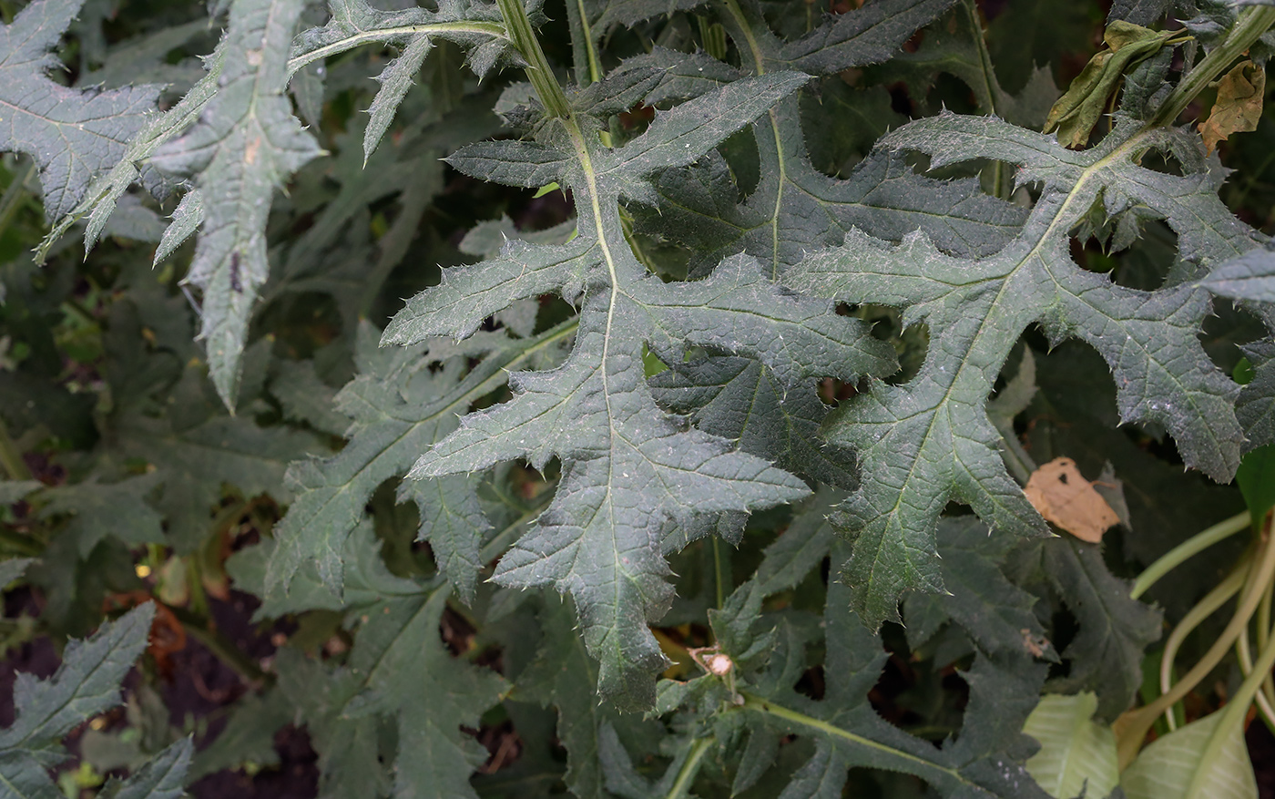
The estimated depth of the green leaf at pixel (614, 389) from the camera is 581 millimeters.
From the image, the width of the green leaf at pixel (614, 389) is estimated at 239 millimeters.
